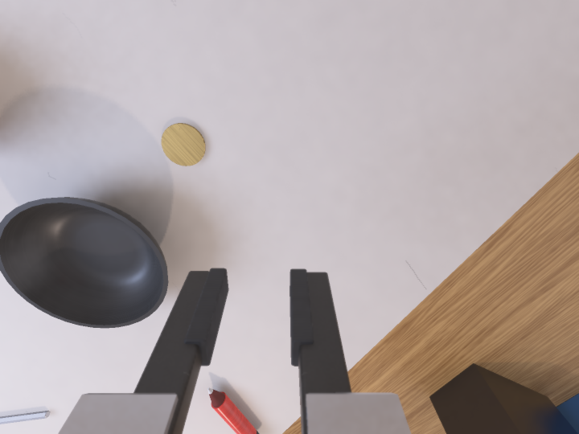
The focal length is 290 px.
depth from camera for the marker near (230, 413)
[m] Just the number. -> 0.285
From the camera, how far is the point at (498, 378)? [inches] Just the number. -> 50.5
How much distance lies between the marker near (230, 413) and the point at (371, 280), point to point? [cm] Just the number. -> 19.6
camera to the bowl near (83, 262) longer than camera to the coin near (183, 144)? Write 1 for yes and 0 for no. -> 1
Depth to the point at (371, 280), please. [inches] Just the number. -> 9.2
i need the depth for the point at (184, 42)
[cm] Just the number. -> 15.2
